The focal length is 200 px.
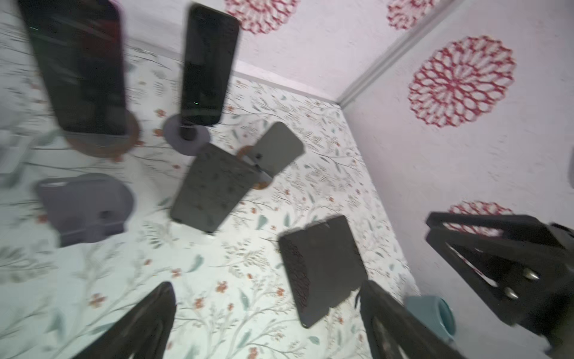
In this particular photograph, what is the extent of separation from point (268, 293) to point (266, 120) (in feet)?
1.165

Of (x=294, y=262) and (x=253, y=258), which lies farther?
(x=294, y=262)

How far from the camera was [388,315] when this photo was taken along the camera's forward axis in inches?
2.86

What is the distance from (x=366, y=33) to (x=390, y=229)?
530 mm

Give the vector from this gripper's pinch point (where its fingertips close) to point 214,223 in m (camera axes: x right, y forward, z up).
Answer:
(-0.078, 0.192, -0.010)

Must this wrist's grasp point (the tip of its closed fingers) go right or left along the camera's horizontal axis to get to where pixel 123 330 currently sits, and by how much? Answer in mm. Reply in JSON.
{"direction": "left", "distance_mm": 47}

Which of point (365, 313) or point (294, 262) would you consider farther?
point (294, 262)

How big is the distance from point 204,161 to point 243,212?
6.86 inches

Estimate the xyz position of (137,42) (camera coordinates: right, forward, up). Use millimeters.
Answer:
(-273, 415, 263)

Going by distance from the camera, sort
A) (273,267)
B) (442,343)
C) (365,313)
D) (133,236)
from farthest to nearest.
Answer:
(273,267) → (133,236) → (365,313) → (442,343)

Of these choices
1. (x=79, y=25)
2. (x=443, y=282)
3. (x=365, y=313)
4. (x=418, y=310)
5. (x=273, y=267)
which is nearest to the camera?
(x=365, y=313)

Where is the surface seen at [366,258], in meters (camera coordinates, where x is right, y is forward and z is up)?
(0.239, 0.492, -0.185)

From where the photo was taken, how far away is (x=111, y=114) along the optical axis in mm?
242

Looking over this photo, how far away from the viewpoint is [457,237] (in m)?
0.180

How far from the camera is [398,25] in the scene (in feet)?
1.849

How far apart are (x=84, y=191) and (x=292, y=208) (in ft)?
1.095

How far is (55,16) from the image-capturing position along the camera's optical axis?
0.166m

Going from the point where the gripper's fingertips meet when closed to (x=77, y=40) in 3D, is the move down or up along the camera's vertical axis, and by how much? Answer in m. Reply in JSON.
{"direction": "up", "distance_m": 0.168}

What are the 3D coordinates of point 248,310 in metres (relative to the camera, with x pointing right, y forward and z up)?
(-0.032, 0.305, -0.188)

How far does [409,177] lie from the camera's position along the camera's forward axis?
622 mm

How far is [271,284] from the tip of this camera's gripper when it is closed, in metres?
0.273

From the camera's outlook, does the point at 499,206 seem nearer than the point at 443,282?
Yes

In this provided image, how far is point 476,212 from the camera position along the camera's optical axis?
0.507 m

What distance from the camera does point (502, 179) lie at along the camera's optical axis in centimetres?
47.2

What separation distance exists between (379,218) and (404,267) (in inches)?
5.33

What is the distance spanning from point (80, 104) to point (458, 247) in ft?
1.425

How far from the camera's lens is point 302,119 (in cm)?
58.6
